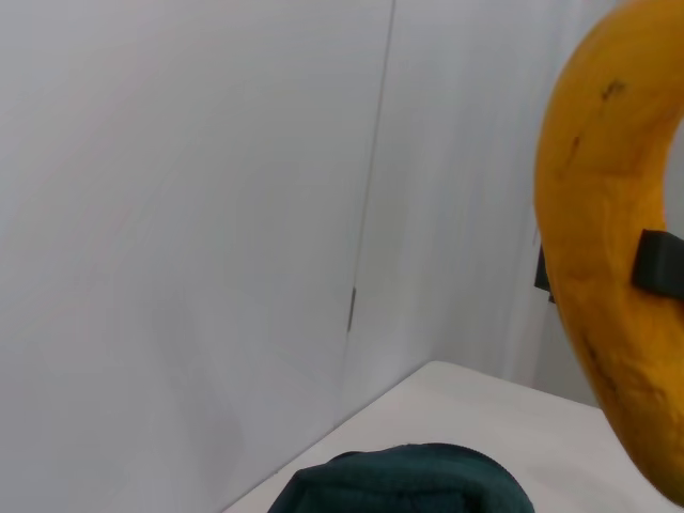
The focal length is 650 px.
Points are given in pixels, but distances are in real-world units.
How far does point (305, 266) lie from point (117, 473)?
0.202m

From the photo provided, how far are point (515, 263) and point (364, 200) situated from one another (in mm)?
635

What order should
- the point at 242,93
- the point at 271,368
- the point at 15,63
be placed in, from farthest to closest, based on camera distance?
1. the point at 271,368
2. the point at 242,93
3. the point at 15,63

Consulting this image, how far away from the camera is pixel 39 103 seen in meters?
0.281

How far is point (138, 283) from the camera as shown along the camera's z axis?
0.357m

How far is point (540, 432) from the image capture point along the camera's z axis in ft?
2.351

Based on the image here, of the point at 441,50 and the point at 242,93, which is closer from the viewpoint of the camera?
the point at 242,93

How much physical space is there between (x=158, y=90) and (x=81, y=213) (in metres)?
0.076

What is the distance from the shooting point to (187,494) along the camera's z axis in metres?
0.448

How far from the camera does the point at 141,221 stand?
348 mm

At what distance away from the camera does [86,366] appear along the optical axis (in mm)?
339

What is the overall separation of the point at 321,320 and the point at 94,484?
236 millimetres

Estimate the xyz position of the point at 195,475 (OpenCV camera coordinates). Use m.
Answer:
(-0.096, 0.148, 0.450)

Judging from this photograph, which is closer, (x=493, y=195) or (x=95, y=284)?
(x=95, y=284)

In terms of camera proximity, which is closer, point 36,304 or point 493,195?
point 36,304

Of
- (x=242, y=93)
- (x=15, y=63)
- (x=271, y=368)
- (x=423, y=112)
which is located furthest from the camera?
(x=423, y=112)

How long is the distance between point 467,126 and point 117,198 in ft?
1.677

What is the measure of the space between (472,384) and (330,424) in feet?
0.830

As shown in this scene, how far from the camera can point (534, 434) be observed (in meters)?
0.708

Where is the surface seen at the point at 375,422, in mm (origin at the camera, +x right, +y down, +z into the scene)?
(42, 168, 673)

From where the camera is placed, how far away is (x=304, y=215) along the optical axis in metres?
0.488

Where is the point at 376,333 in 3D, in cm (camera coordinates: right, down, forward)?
(4.3, 7.7, 66.9)

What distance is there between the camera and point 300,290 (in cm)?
51.2
